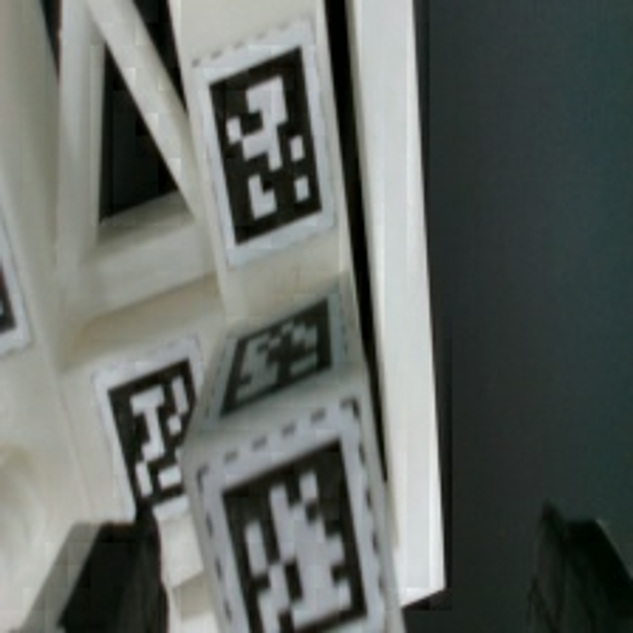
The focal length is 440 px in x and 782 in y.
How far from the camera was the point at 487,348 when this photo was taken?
8.63 inches

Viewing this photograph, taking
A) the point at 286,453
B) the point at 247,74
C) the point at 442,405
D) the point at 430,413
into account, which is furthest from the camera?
the point at 442,405

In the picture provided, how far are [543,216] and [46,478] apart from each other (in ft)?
0.66

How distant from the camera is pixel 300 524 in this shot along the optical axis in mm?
73

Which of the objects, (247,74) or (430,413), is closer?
(247,74)

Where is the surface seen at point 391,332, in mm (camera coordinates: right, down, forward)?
(29, 5, 183)

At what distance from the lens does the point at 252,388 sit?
77 millimetres

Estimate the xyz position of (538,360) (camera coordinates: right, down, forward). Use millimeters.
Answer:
(108, 14, 222)

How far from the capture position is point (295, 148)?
3.88 inches

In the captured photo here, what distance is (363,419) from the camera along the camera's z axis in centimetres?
7.0

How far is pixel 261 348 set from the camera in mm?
88

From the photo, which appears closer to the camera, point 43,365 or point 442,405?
point 43,365

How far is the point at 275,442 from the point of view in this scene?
7.0cm

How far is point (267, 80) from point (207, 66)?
0.49 inches

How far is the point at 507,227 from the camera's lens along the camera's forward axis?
0.21 metres

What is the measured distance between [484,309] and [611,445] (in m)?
0.09

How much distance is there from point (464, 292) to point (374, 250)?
6.0 cm

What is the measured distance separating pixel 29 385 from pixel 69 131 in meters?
0.04

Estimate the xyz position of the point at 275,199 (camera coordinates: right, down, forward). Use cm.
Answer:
(-1.0, -1.4, 10.0)

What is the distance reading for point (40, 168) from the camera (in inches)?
4.11

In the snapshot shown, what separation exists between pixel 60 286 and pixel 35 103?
0.081 feet

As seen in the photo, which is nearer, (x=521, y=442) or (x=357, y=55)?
(x=357, y=55)

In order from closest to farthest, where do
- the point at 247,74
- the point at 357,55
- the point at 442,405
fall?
the point at 247,74, the point at 357,55, the point at 442,405
